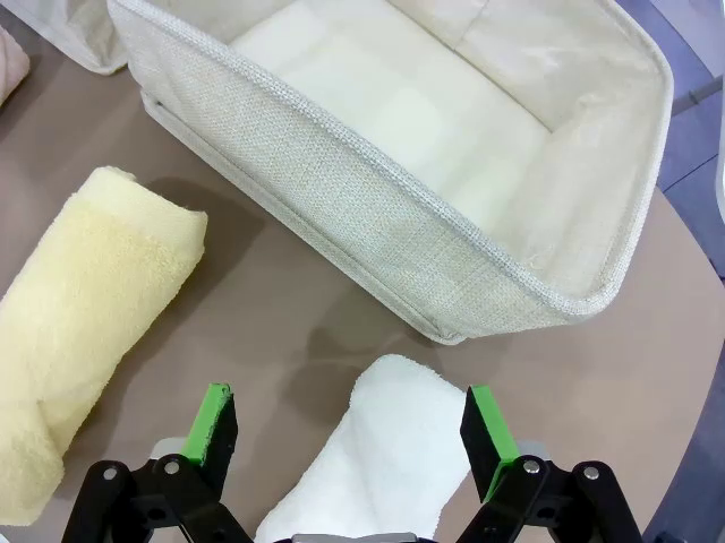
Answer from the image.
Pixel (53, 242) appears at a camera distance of 0.15 m.
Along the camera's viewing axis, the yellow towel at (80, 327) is 0.16 m out.
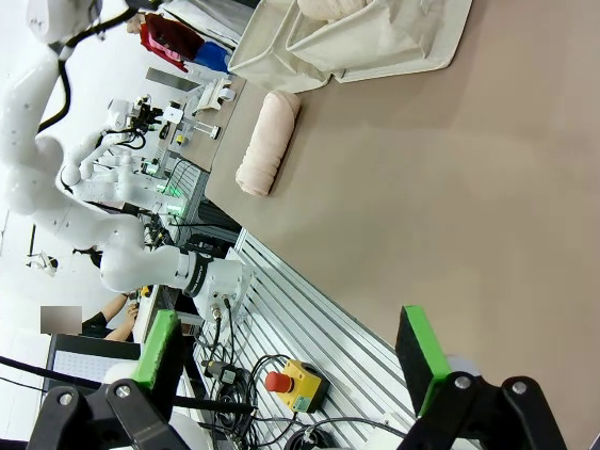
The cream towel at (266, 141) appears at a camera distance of 0.74 m.
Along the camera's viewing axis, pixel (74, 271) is 4.35 m out.
